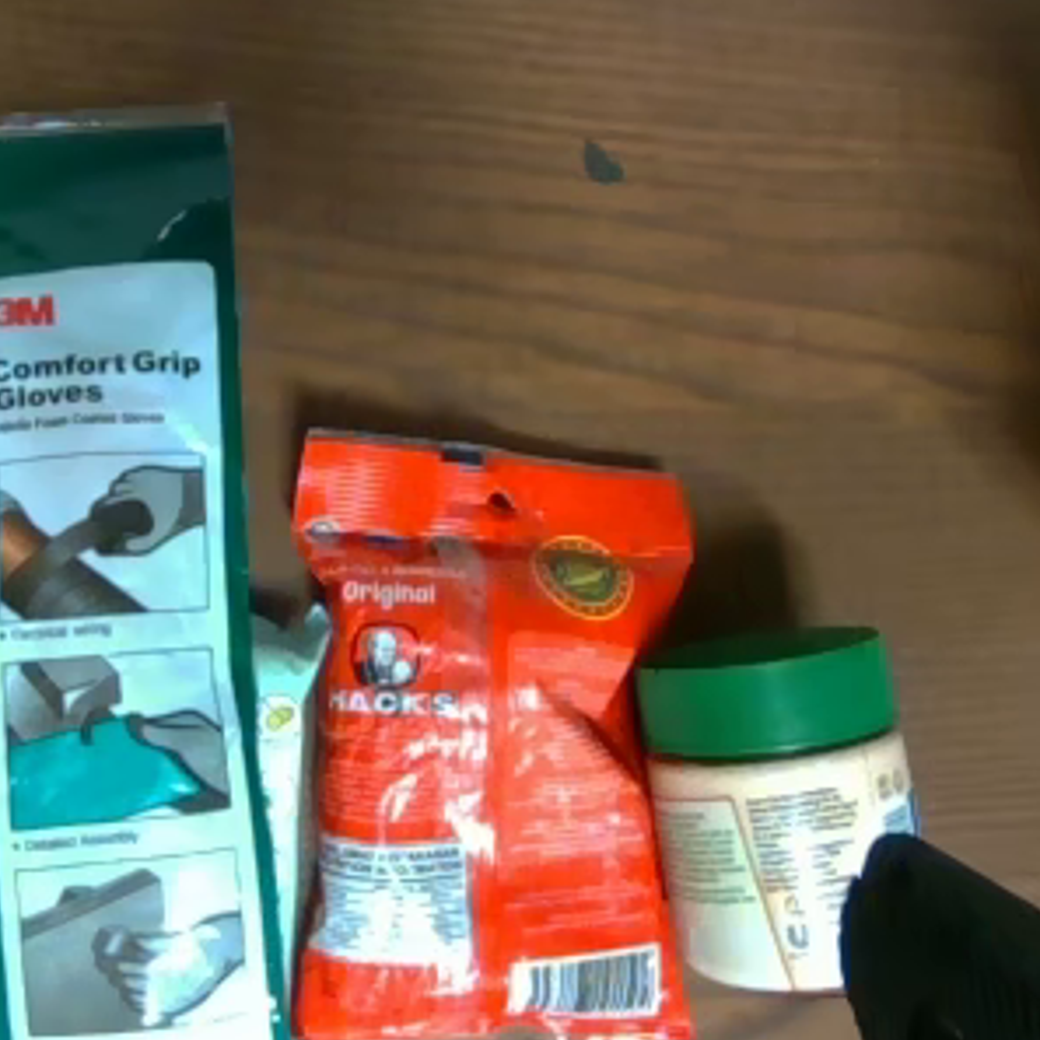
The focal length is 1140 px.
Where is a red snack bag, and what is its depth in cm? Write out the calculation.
Location: (498, 562)
Edge pixels: (493, 453), (493, 1027)
Apparent span = 1027 − 453 = 574 px
Actual span ≈ 15.1 cm
Distance from the camera = focal length × actual span ÷ apparent span = 1140 × 15.1 ÷ 574 = 30.0 cm
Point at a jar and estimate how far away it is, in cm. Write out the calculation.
Location: (772, 716)
Edge pixels: (660, 830), (910, 796)
Apparent span = √((910 − 660)² + (830 − 796)²) = 252 px
Actual span ≈ 6.2 cm
Distance from the camera = focal length × actual span ÷ apparent span = 1140 × 6.2 ÷ 252 = 28.0 cm
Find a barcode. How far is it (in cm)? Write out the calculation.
Location: (607, 982)
Edge pixels: (512, 980), (656, 980)
Apparent span = 656 − 512 = 144 px
Actual span ≈ 4.0 cm
Distance from the camera = focal length × actual span ÷ apparent span = 1140 × 4.0 ÷ 144 = 31.7 cm
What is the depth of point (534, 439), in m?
0.338
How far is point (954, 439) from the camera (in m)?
0.369
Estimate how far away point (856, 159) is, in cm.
37.1
